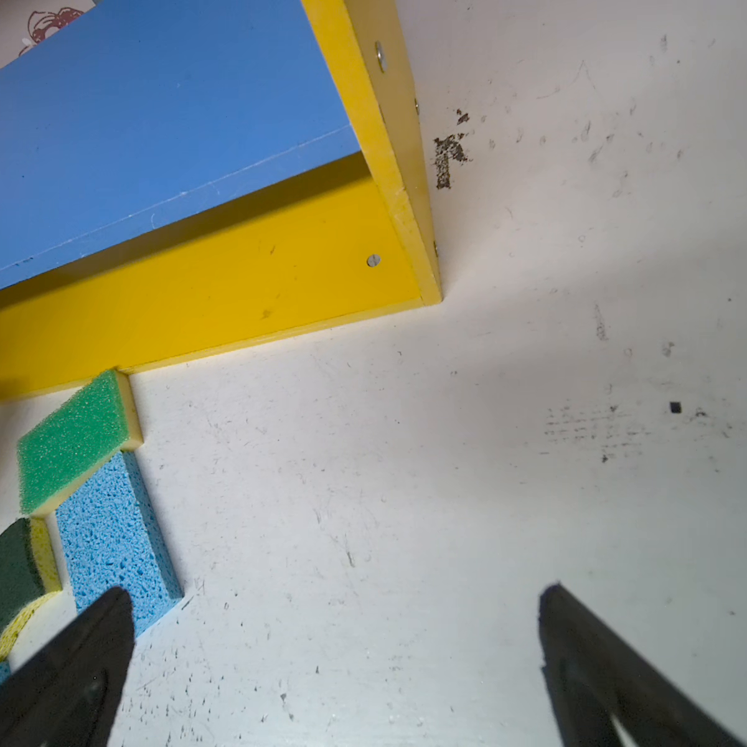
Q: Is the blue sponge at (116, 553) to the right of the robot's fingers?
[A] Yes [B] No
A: [B]
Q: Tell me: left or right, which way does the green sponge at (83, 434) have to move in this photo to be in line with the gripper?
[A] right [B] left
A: [A]
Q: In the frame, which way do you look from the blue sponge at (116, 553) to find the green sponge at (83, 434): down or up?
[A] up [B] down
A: [A]
